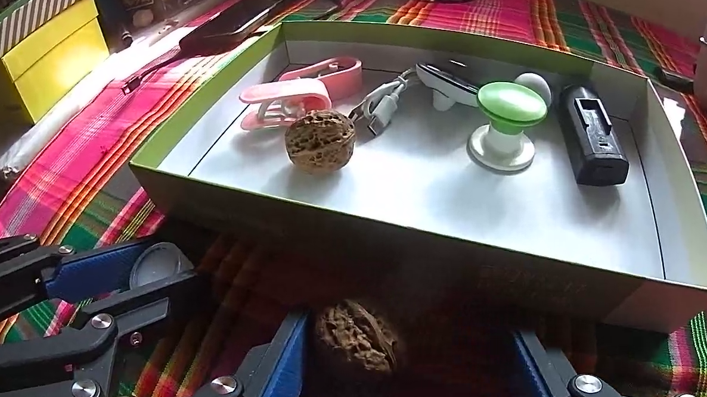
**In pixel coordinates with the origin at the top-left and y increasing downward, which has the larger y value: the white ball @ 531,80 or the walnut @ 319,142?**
the walnut

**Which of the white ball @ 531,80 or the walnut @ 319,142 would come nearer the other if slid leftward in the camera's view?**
the white ball

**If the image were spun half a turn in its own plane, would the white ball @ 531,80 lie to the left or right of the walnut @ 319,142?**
left

